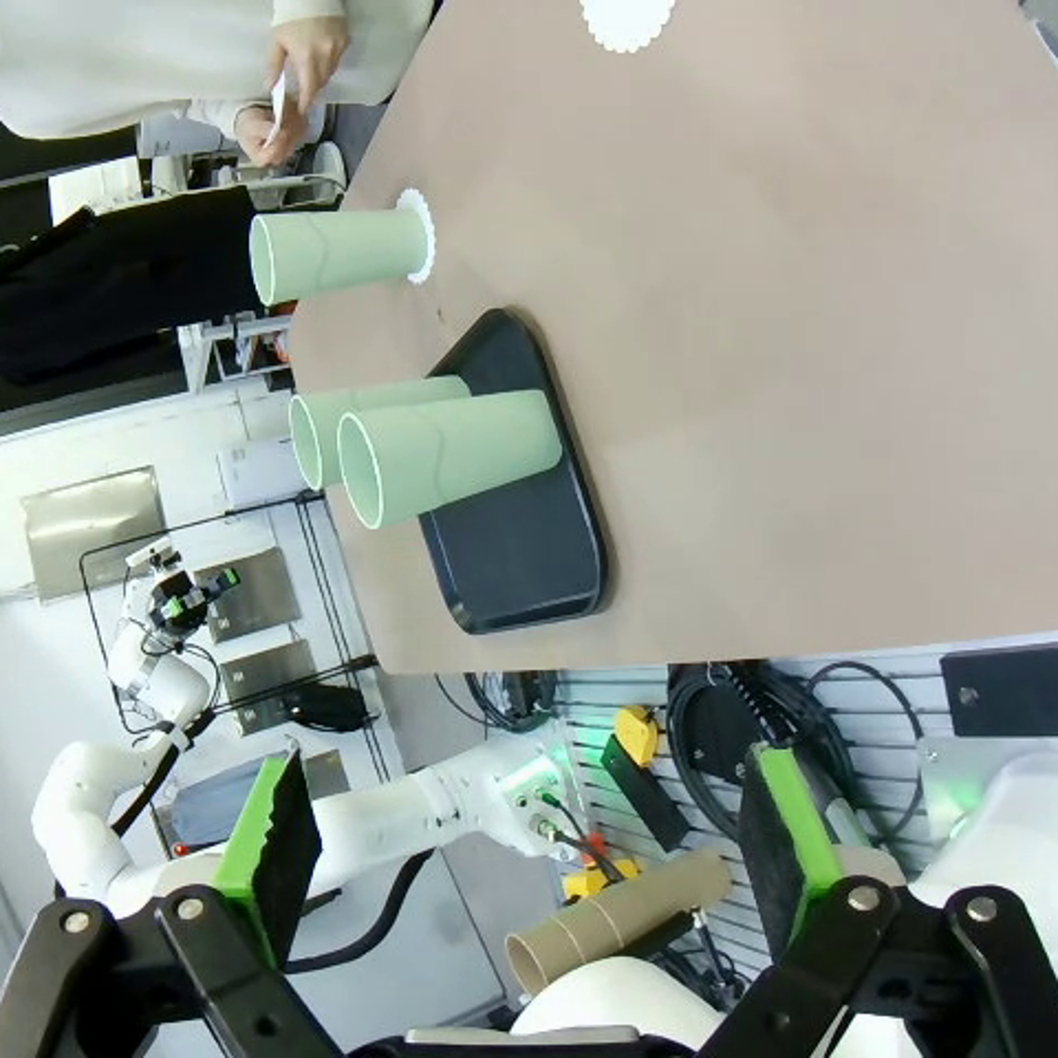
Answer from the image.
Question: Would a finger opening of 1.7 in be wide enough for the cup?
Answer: No

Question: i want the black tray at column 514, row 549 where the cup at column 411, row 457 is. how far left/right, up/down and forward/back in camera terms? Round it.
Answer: Left by 3 in, then up by 3 in, then back by 8 in

